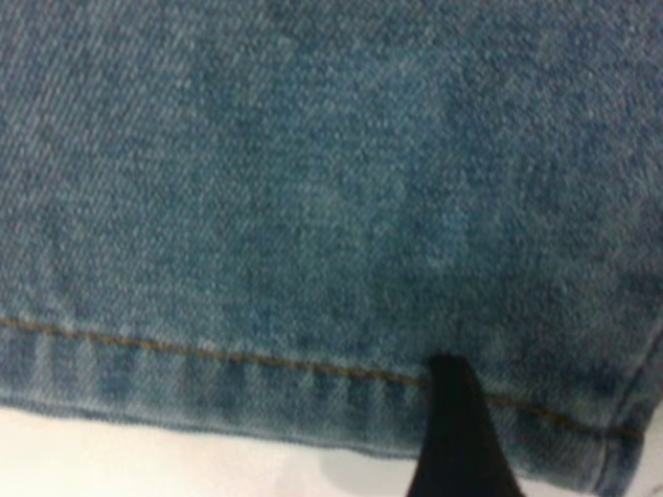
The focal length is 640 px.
pixel of the stitched hem - (205, 365)
pixel (71, 116) observed depth - 3.9 in
dist pixel (617, 345) to pixel (27, 404) - 4.0 in
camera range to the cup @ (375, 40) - can't see any cup
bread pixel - can't see any bread
